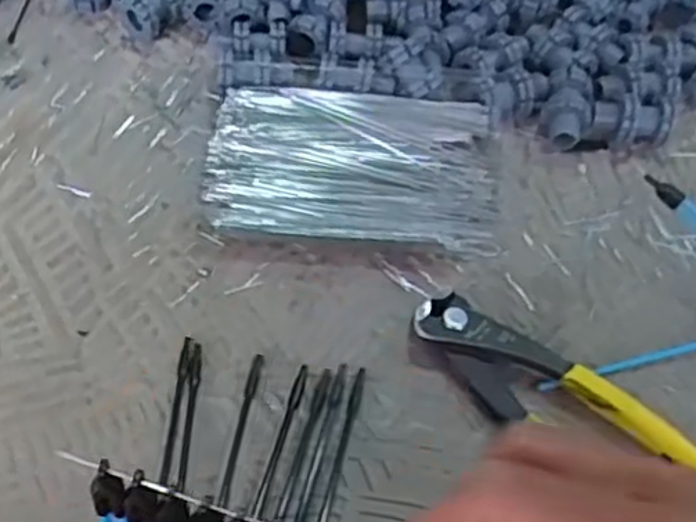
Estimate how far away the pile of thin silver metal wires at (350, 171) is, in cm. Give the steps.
Endpoints: (204, 158), (497, 186)
Real span ≈ 13.9 cm
Apparent span = √((497 − 204)² + (186 − 158)²) = 294 px
Focal length ≈ 860 px
Depth = focal length × real span / apparent span = 860 × 13.9 / 294 = 40.7 cm
